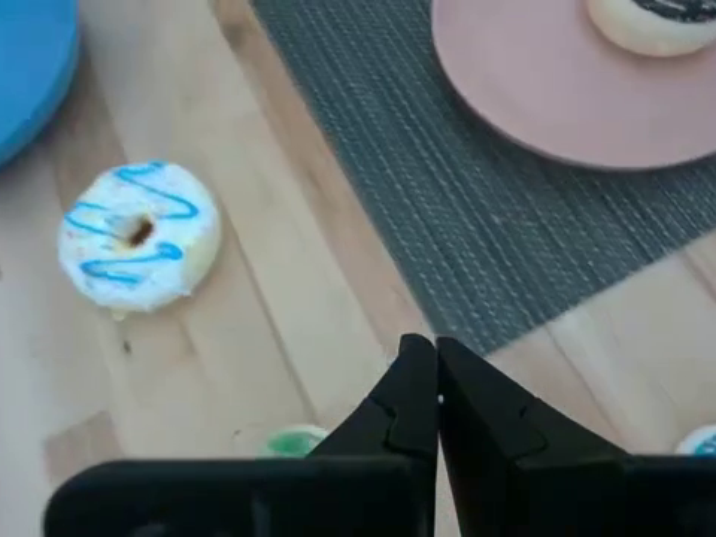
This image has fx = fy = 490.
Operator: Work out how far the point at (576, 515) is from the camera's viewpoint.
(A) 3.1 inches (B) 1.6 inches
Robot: (B)
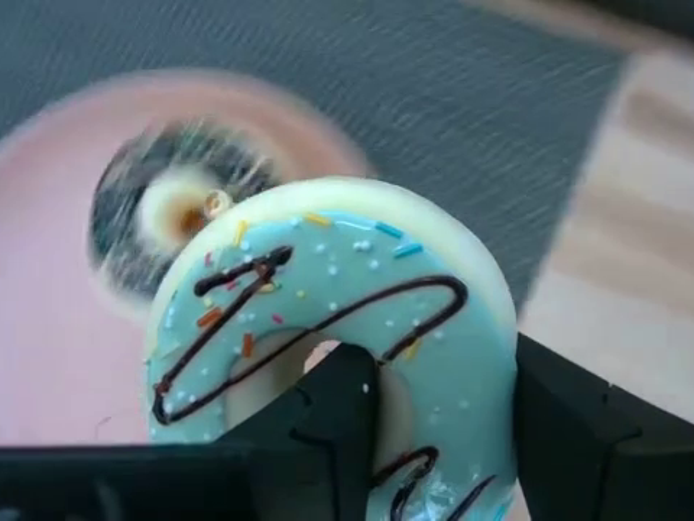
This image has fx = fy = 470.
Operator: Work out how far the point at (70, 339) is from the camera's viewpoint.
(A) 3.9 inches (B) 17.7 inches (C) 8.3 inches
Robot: (C)
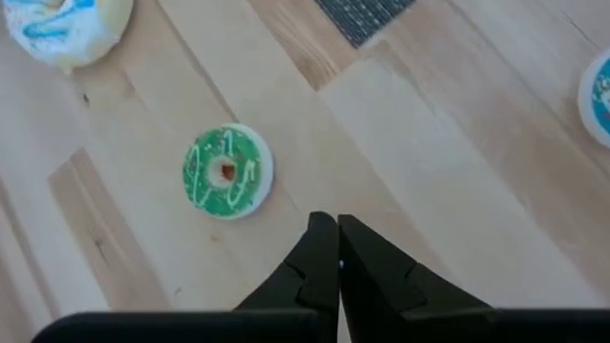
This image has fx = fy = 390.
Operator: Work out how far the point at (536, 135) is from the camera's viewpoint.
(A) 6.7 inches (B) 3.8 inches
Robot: (A)
